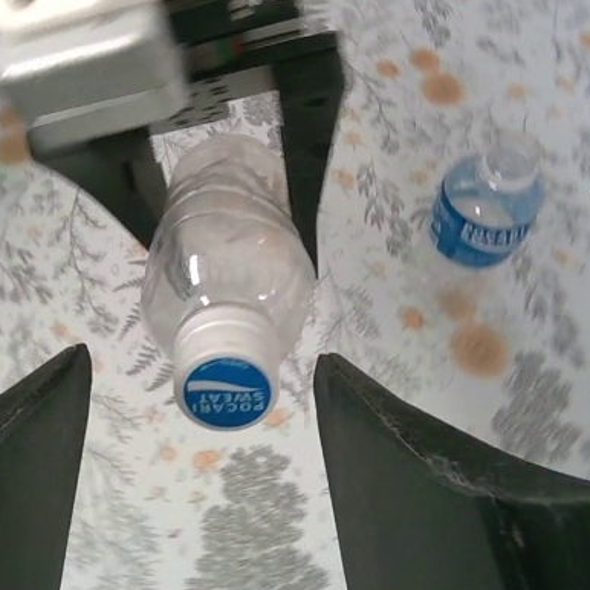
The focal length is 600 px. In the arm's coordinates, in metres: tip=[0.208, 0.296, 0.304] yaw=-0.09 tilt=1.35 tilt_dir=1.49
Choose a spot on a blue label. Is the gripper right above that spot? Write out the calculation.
Blue label: at (225, 393)
Where the gripper would land: (205, 383)
Error right in the image: about 0.006 m
Error up in the image: about -0.001 m
Image right, in the arm's axes = (cos(yaw), sin(yaw)) = (cos(-0.09), sin(-0.09)) = (0.996, -0.090)
Image up, in the arm's axes = (-sin(yaw), cos(yaw)) = (0.090, 0.996)
Move = error right * image right + error up * image up = 0.006 * (0.996, -0.090) + (-0.001) * (0.090, 0.996) = (0.006, -0.002) m
Goal = tip + move = (0.208, 0.296) + (0.006, -0.002) = (0.214, 0.294) m
Distance to move = sqrt(0.006^2 + (-0.002)^2) = 0.006 m
Lined up (within 0.02 m)? 0.006 < 0.02, so yes
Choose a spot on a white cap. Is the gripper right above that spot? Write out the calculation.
White cap: at (228, 350)
Where the gripper would land: (205, 383)
Error right in the image: about 0.007 m
Error up in the image: about 0.008 m
Image right, in the arm's axes = (cos(yaw), sin(yaw)) = (cos(-0.09), sin(-0.09)) = (0.996, -0.090)
Image up, in the arm's axes = (-sin(yaw), cos(yaw)) = (0.090, 0.996)
Move = error right * image right + error up * image up = 0.007 * (0.996, -0.090) + 0.008 * (0.090, 0.996) = (0.008, 0.007) m
Goal = tip + move = (0.208, 0.296) + (0.008, 0.007) = (0.216, 0.303) m
Distance to move = sqrt(0.008^2 + 0.007^2) = 0.011 m
Lined up (within 0.02 m)? 0.011 < 0.02, so yes
